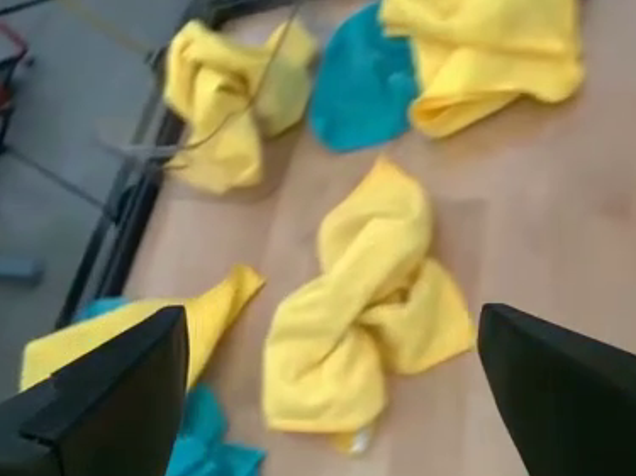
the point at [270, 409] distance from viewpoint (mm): 388
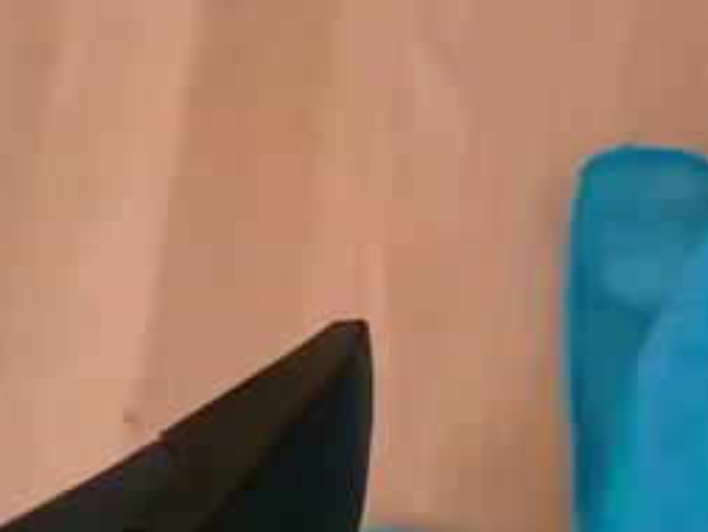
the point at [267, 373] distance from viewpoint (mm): 92
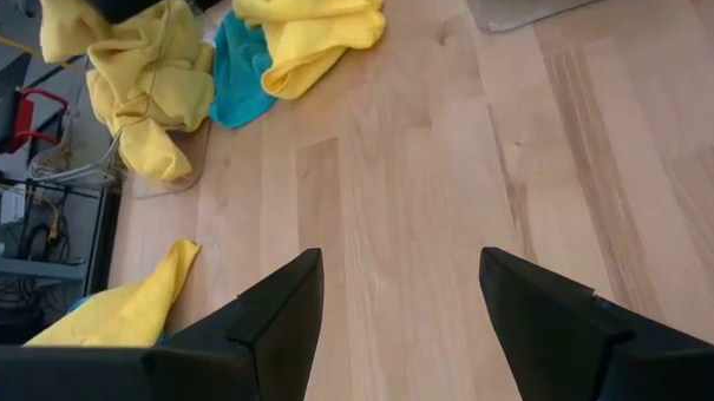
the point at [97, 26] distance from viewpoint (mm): 385
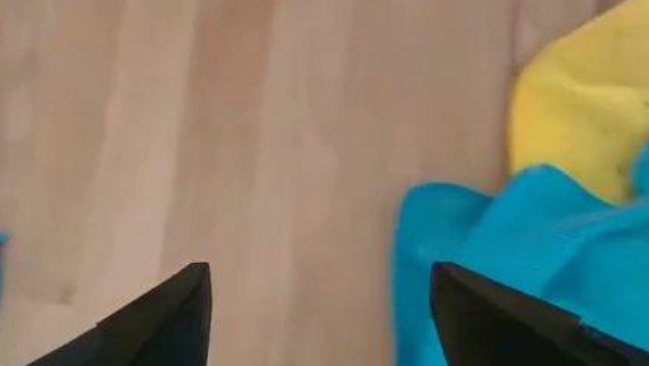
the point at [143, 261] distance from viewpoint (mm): 265
